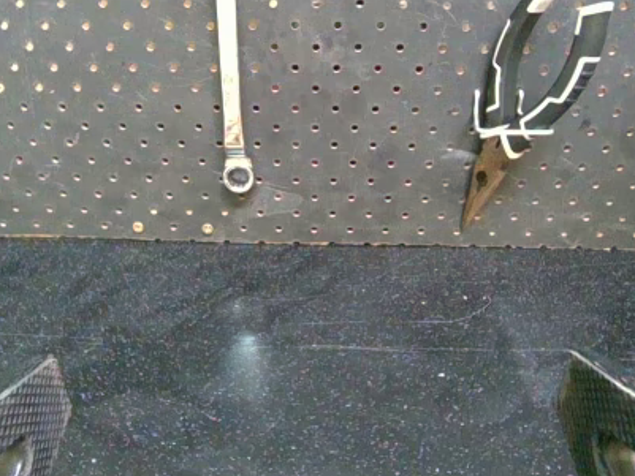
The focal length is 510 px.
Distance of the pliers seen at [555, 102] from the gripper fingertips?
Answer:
0.254 meters.
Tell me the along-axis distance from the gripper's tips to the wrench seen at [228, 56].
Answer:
0.247 meters.
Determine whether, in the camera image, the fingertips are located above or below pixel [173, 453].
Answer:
Above.
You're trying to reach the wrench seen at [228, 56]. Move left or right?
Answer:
Left.
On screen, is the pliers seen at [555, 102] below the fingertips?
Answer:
No.
